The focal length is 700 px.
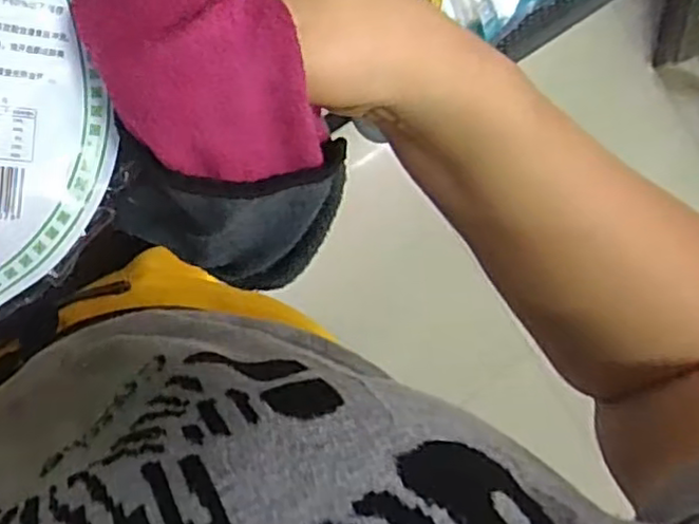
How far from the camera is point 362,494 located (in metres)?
0.213

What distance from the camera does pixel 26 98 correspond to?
0.181 meters

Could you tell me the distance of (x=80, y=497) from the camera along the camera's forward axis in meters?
0.232

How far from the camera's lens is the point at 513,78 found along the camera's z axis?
252 mm

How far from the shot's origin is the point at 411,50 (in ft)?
0.727

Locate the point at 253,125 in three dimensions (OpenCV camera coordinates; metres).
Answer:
(-0.028, -0.040, 0.203)

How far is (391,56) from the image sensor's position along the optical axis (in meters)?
0.219

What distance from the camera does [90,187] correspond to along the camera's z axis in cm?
19.6

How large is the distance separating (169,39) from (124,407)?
16.4 cm

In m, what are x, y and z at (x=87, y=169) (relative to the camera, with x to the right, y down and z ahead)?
(-0.078, -0.027, 0.195)

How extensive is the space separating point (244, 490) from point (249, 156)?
0.322ft

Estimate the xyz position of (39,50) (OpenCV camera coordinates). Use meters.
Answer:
(-0.088, -0.060, 0.180)

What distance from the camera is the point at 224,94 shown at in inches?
7.50

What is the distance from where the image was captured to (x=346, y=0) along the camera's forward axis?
209 millimetres

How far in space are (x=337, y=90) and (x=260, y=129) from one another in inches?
1.17
